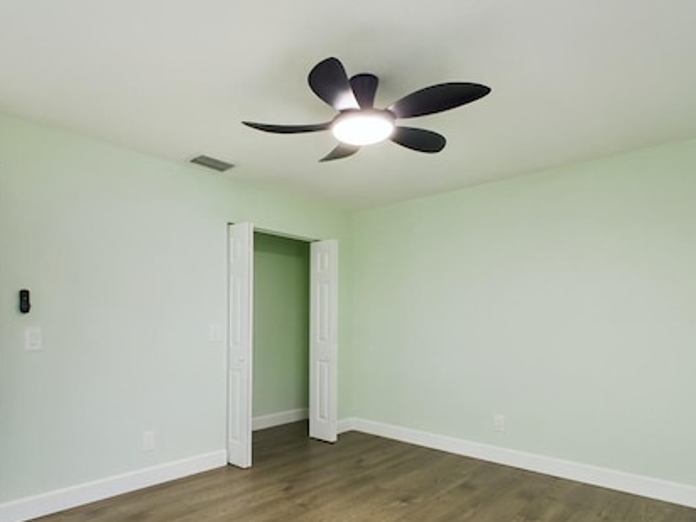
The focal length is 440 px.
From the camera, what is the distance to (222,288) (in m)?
3.68

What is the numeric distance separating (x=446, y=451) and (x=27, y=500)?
3.42 metres

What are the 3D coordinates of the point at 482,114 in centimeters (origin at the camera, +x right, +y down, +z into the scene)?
(78, -85, 287)

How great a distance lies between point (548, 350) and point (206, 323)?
286cm

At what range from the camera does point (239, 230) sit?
376cm

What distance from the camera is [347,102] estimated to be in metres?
2.15

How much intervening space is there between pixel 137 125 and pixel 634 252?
362 cm

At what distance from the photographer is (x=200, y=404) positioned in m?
3.41

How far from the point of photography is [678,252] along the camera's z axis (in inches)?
133

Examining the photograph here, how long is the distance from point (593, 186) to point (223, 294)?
3092 millimetres

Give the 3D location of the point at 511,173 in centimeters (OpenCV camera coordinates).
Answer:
(134, -70, 400)

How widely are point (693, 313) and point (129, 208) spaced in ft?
13.2

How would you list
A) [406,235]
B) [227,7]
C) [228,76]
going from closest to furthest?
[227,7]
[228,76]
[406,235]

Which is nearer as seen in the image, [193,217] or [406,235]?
[193,217]

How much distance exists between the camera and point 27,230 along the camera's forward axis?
8.55 ft

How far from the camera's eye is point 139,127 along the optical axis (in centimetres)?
284

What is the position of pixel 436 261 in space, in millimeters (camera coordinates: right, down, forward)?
(844, 36, 4506)

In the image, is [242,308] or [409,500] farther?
[242,308]

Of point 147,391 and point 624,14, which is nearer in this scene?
point 624,14

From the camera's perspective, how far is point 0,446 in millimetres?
2317

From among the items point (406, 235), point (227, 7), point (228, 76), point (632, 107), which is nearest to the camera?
point (227, 7)

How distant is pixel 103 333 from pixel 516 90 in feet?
9.79

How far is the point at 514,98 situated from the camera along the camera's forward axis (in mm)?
2706
